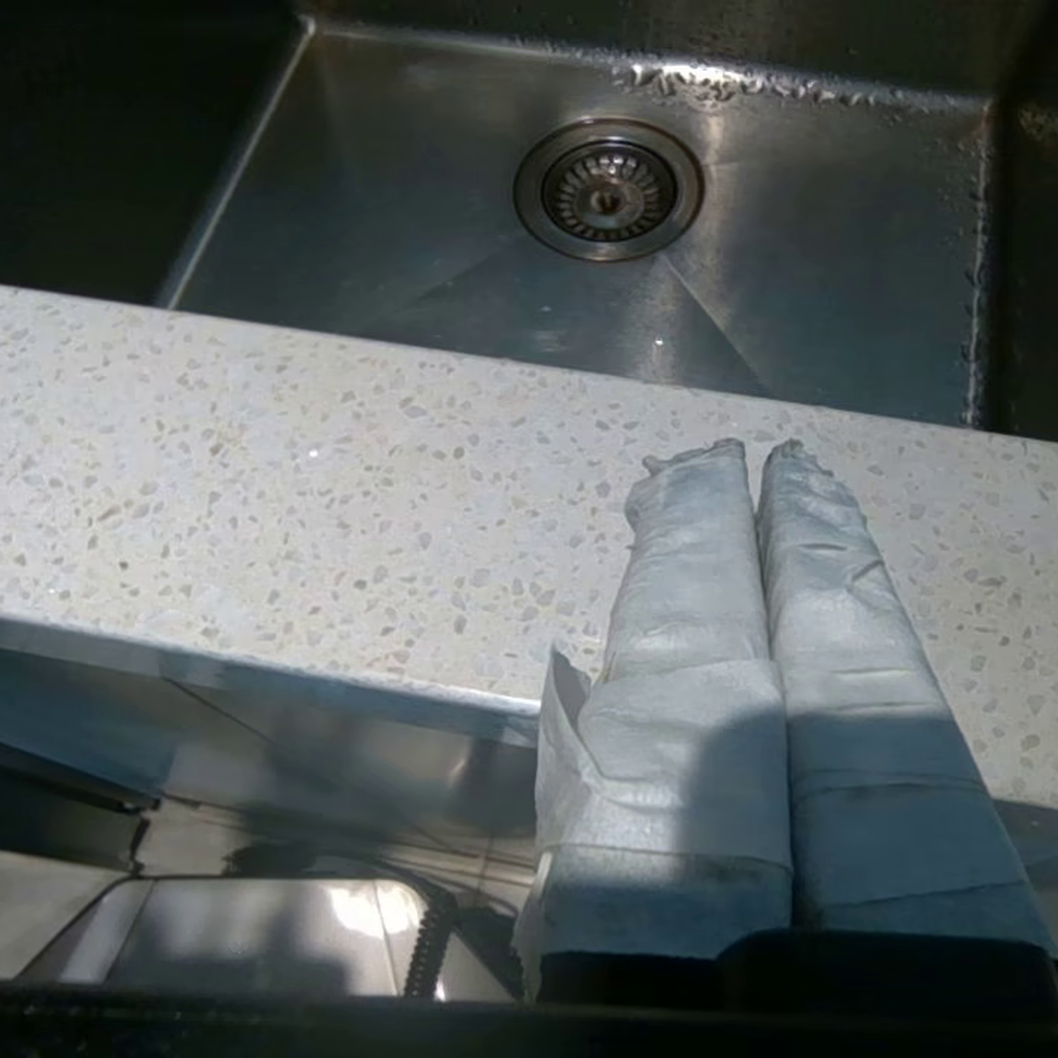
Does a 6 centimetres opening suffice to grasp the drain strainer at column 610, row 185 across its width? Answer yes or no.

No

